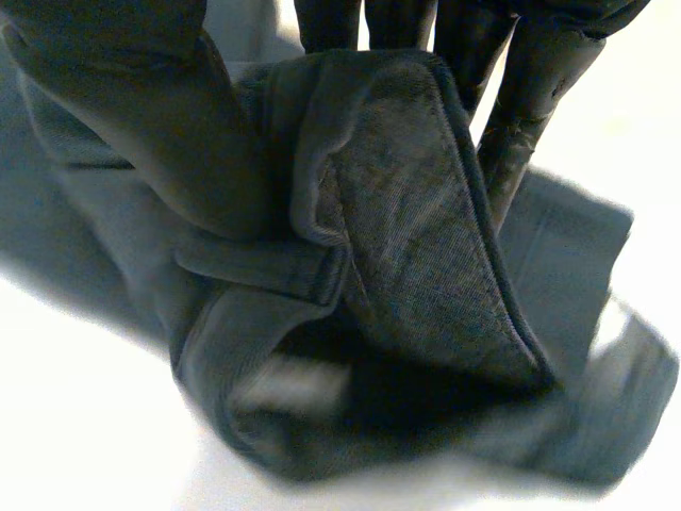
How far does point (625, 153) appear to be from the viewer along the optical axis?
2.080 feet

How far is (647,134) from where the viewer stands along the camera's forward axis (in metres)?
0.615

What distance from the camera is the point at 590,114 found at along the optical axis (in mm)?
642

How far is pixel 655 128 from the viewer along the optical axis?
60.1 centimetres

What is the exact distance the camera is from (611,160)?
64.9 cm
